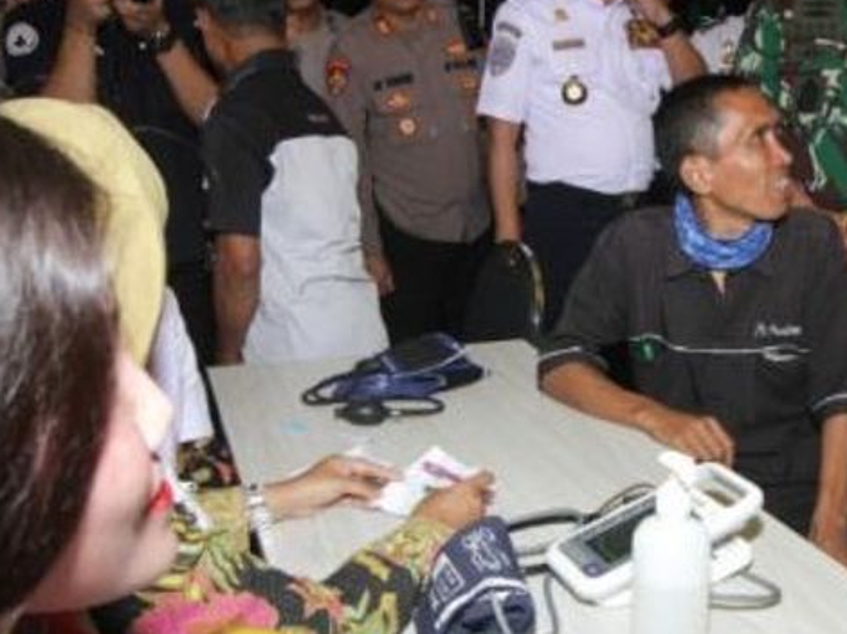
Need the blood pressure monitor's length. Report lengths in millimeters. Tell me briefly.
About 215 millimetres.

In this picture, how far from the camera is the blood pressure monitor? Report lengths in millimeters. Answer in a sentence.
I'd estimate 1201 millimetres.

How far off is the white pump bottle near 671,582 from the blood pressure monitor near 615,534? Report lengths in millimeters. Answer in a sentence.
It's about 168 millimetres.

